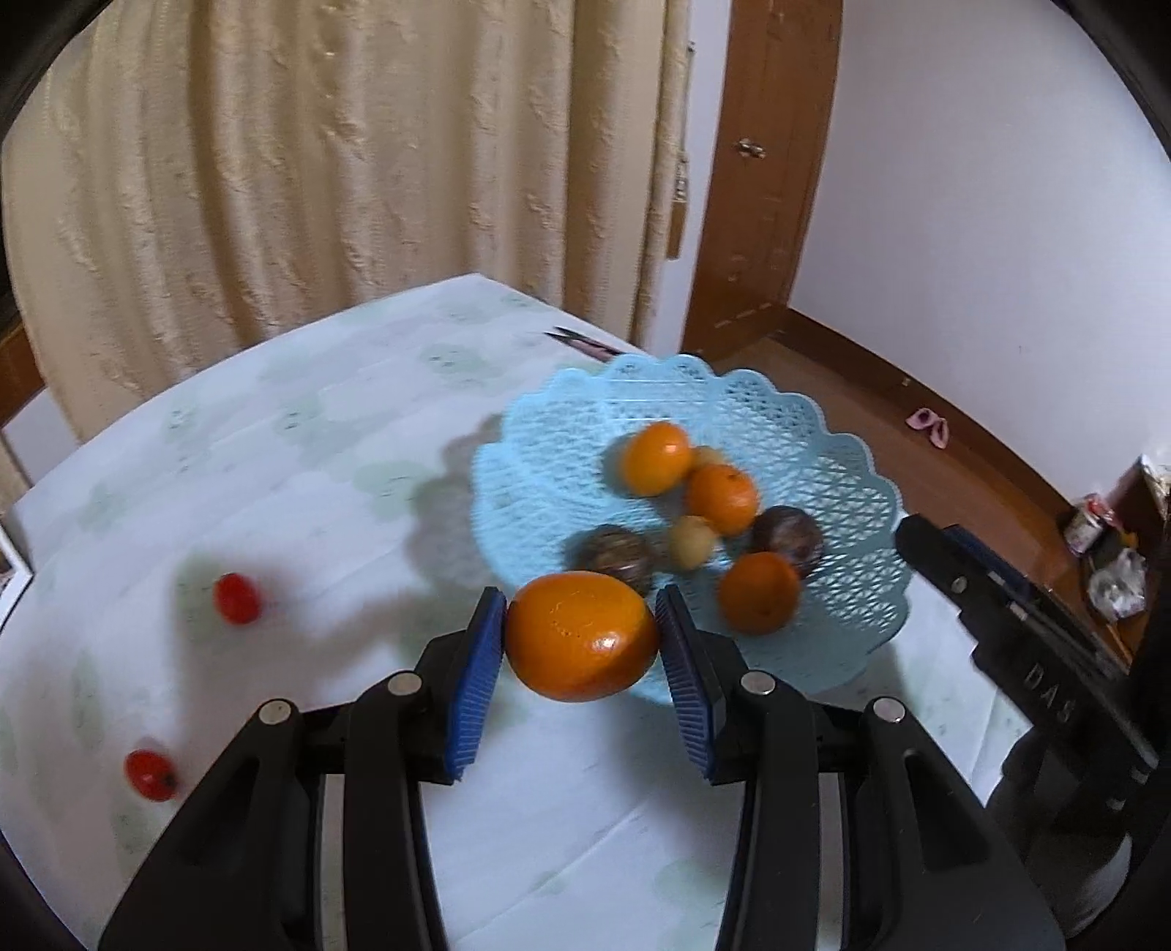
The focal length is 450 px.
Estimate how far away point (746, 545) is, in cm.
23.3
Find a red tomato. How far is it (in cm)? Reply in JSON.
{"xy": [238, 599], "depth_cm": 17.2}
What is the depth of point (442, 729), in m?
0.068
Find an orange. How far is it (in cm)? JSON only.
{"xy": [579, 632], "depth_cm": 10.3}
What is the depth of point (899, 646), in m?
0.192
